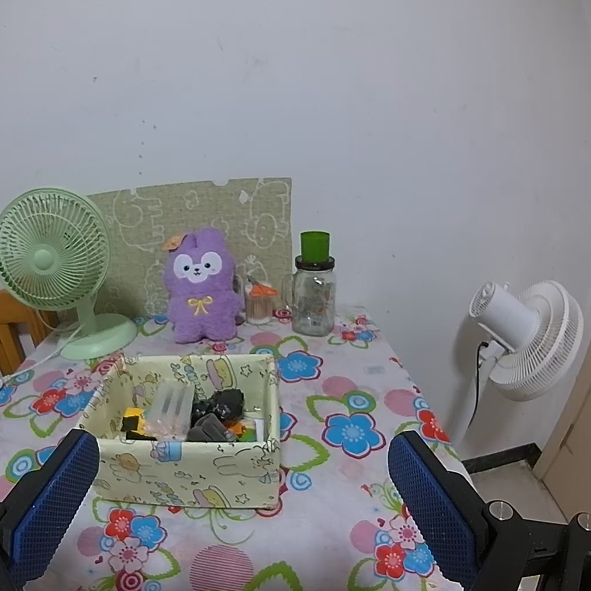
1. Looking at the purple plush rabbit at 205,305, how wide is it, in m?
0.123 metres or so.
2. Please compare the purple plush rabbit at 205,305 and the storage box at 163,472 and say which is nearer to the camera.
Should be the storage box.
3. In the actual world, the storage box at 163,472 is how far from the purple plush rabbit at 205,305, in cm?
It comes to 38.1 centimetres.
